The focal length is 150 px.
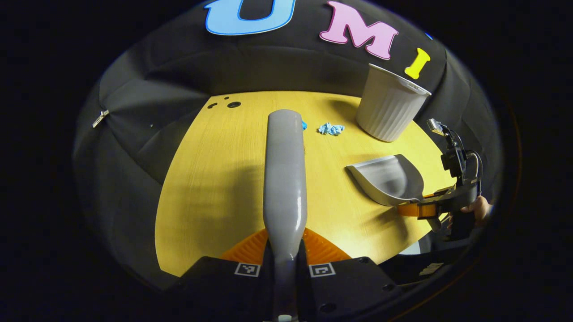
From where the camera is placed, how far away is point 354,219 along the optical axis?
0.805 feet

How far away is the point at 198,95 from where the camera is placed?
48.7 centimetres

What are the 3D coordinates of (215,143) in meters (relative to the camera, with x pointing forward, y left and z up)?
(0.366, 0.198, 0.065)

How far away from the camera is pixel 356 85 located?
21.67 inches

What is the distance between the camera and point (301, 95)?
0.571 metres

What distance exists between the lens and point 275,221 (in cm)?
10.0

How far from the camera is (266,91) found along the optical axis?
1.914 feet

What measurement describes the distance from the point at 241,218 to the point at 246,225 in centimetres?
1.7

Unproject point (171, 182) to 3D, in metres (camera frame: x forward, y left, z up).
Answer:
(0.277, 0.293, -0.055)

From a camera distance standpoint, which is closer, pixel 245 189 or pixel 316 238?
pixel 316 238

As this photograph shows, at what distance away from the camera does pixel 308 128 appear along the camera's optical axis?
420mm

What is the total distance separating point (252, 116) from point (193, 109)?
36.2cm

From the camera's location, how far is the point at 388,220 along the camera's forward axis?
235 mm

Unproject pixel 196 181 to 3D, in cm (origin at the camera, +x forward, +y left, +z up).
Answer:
(28.7, 21.0, -4.8)

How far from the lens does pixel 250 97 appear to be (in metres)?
0.544

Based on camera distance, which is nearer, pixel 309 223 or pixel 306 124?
pixel 309 223

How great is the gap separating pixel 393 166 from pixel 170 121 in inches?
34.13

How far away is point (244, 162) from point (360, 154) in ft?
1.022

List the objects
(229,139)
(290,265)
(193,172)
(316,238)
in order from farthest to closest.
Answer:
1. (229,139)
2. (193,172)
3. (316,238)
4. (290,265)

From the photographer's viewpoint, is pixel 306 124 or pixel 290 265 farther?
pixel 306 124

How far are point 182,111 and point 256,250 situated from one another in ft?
2.277

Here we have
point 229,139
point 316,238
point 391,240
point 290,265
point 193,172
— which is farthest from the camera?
point 229,139

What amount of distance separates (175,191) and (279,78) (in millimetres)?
603
